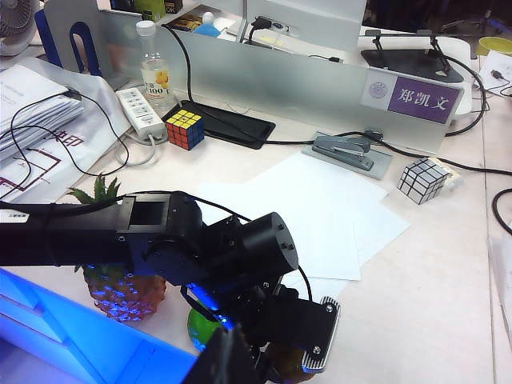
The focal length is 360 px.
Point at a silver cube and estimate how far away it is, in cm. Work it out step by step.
Pixel: (423, 178)
Edge pixels: (410, 197), (434, 161)
Apparent size = sqrt((434 - 410)^2 + (197 - 161)^2) = 43 px
Physical size ≈ 8.3 cm
Depth = focal length * physical size / apparent size = 360 * 8.3 / 43 = 69.5 cm
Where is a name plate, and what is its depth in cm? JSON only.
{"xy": [414, 98], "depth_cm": 75.3}
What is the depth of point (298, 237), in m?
0.65
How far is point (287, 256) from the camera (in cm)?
34.6
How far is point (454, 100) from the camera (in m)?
0.72
